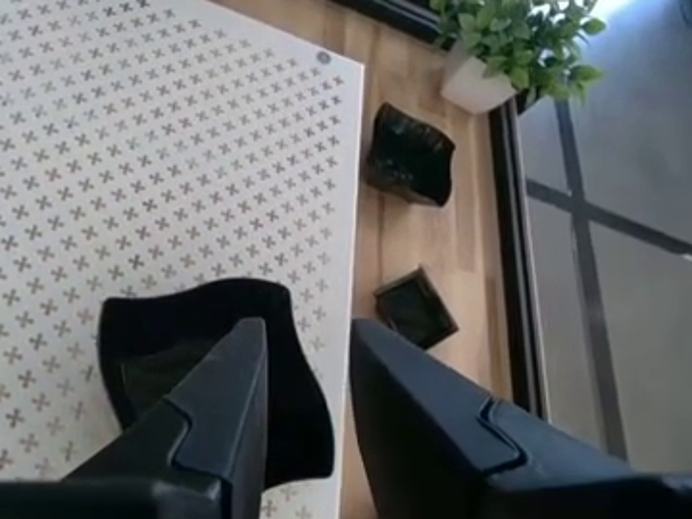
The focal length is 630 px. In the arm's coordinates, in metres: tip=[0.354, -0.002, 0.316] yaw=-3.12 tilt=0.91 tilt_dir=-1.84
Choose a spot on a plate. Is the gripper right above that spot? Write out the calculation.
Plate: at (154, 331)
Where the gripper would land: (141, 485)
Error right in the image: about -0.005 m, ignoring height (the point only appears right of the landing spot because of the viewpoint)
Error up in the image: about 0.055 m
Image right, in the arm's axes = (cos(yaw), sin(yaw)) = (cos(-3.12), sin(-3.12)) = (-1.000, -0.022)
Image up, in the arm's axes = (-sin(yaw), cos(yaw)) = (0.022, -1.000)
Move = error right * image right + error up * image up = -0.005 * (-1.000, -0.022) + 0.055 * (0.022, -1.000) = (0.006, -0.055) m
Target = tip + move = (0.354, -0.002) + (0.006, -0.055) = (0.360, -0.057) m
Length of the move = sqrt(0.006^2 + (-0.055)^2) = 0.055 m
Lined up (within 0.02 m)? 0.055 >= 0.02, so no
